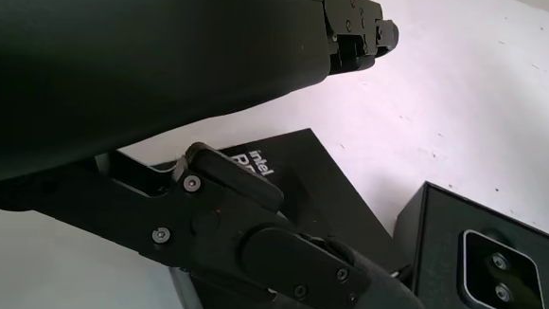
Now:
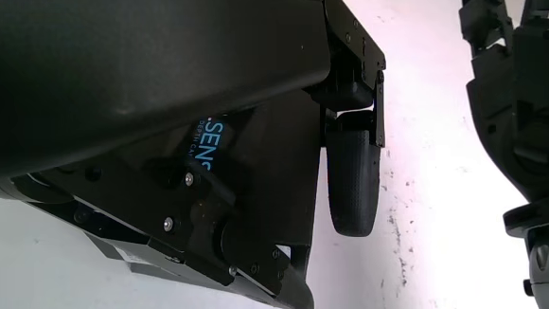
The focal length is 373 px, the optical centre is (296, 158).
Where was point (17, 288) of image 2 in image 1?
out of view
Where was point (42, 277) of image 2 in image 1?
out of view
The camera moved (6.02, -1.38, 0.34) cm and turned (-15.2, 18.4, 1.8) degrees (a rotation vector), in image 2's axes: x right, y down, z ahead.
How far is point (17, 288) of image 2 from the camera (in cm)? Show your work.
Match in image 1: out of view, so can't triangulate
Depth ≈ 15.7 cm
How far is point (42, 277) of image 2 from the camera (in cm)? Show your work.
Match in image 1: out of view, so can't triangulate
Depth ≈ 16.3 cm
